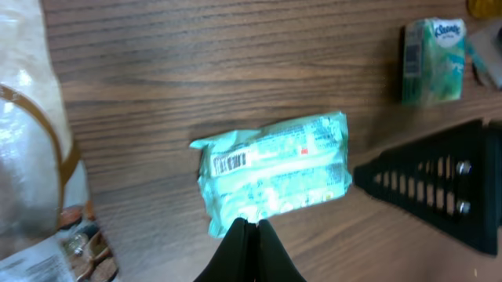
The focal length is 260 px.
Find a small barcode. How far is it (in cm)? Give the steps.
Location: (229, 163)
Edges: (214, 166), (245, 161)
Span in pixels = sqrt((245 - 214)^2 + (166 - 161)^2) = 31 px
Physical span: about 2.3 cm
Depth = focal length * physical span / span in pixels = 260 * 2.3 / 31 = 19.3 cm
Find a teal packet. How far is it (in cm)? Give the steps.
Location: (272, 171)
Edges: (201, 189), (346, 158)
Span in pixels = sqrt((346 - 201)^2 + (189 - 158)^2) = 148 px
Physical span: about 12.1 cm
Depth = focal length * physical span / span in pixels = 260 * 12.1 / 148 = 21.3 cm
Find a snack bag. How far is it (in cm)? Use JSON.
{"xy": [55, 249], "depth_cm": 15.1}
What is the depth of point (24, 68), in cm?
13.7
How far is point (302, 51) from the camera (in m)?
0.209
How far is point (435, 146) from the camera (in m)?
0.146
